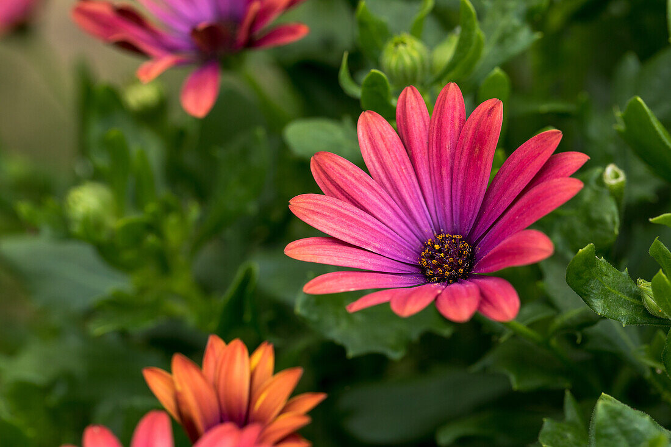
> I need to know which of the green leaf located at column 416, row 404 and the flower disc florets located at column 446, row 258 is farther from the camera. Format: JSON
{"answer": "green leaf"}
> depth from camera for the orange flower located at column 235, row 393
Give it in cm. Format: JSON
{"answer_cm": 19.0}
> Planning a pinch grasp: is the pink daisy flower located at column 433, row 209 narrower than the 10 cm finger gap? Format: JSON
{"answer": true}
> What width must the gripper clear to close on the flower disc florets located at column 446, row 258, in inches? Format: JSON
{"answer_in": 0.5}
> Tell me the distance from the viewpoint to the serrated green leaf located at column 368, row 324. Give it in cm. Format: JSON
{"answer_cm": 22.6}
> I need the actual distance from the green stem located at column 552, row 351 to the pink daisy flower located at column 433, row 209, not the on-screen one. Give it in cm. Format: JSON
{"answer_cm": 4.0}
